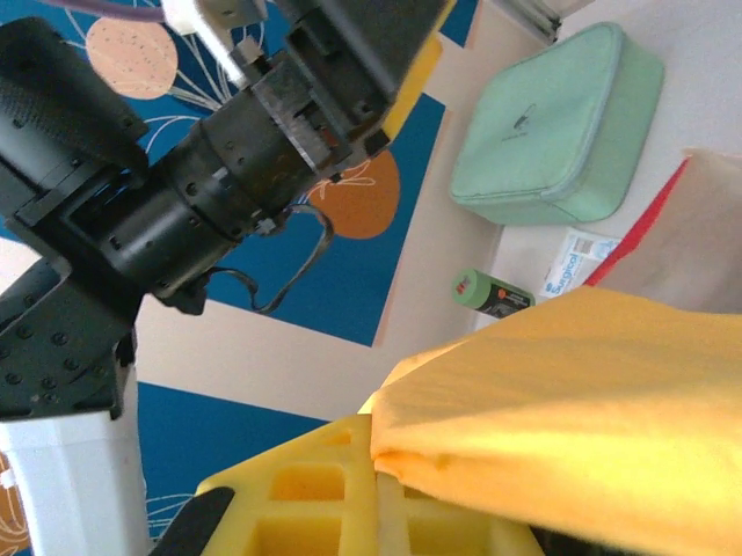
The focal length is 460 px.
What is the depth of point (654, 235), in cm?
23.9
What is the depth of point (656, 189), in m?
0.513
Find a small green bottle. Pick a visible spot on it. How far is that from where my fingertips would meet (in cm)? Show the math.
Where the fingertips would meet: at (375, 440), depth: about 9.4 cm
Small green bottle: at (480, 292), depth: about 57.3 cm
Forward = object depth - fingertip depth = 57.3 - 9.4 = 47.9 cm
Right of the fingertips: about 13.9 cm
Down from the fingertips: about -1.6 cm
Straight-line distance = sqrt(forward^2 + right^2 + down^2) = sqrt(47.9^2 + 13.9^2 + (-1.6)^2) = 49.9 cm
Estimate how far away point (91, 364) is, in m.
0.212
